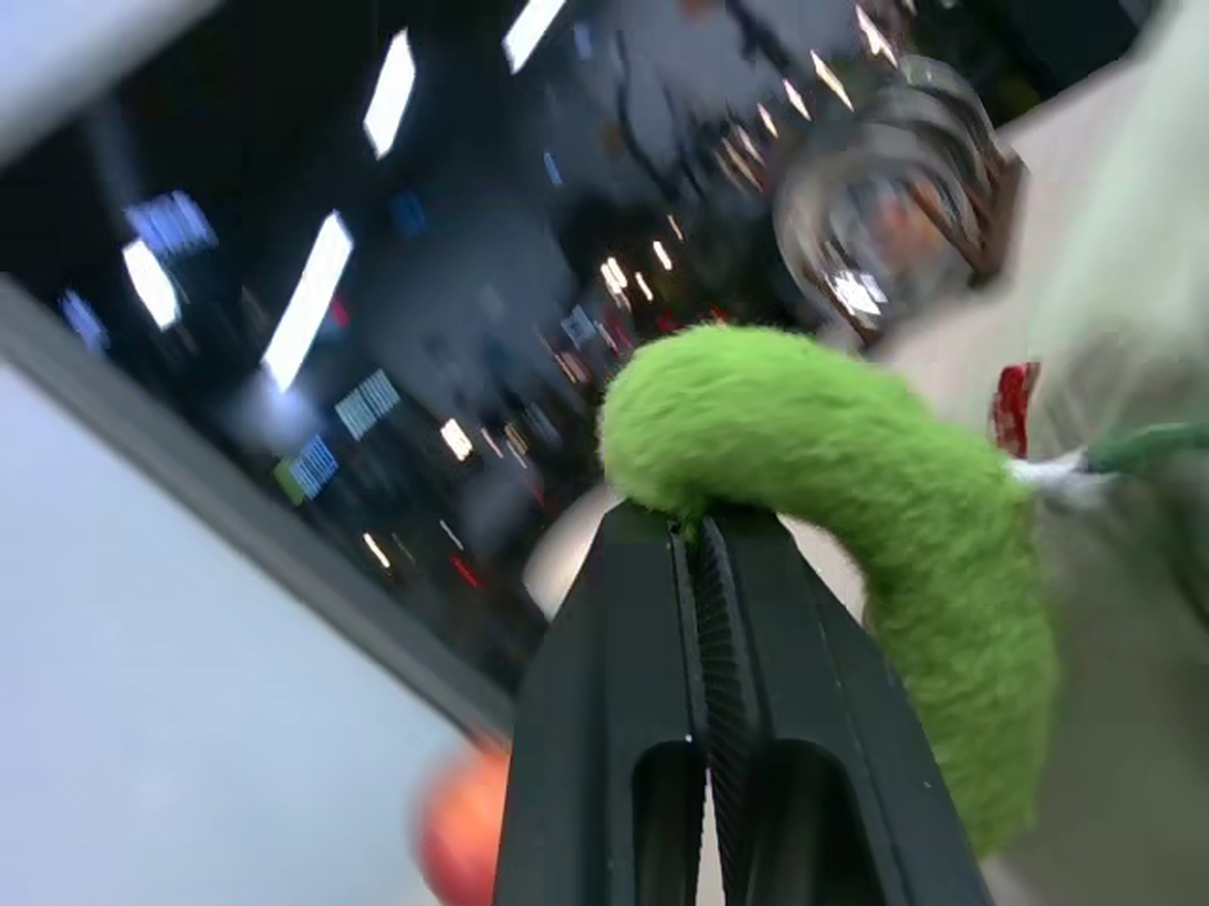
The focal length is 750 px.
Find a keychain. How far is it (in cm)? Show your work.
Pixel: (907, 491)
Endpoints: (675, 335), (1049, 715)
Size in pixels = √((1049 − 675)² + (715 − 335)²) = 533 px
Physical size ≈ 6.3 cm
Depth = focal length × physical size ÷ size in pixels = 750 × 6.3 ÷ 533 = 8.9 cm
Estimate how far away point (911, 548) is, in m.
0.08
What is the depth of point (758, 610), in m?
0.07
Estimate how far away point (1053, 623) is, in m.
0.09
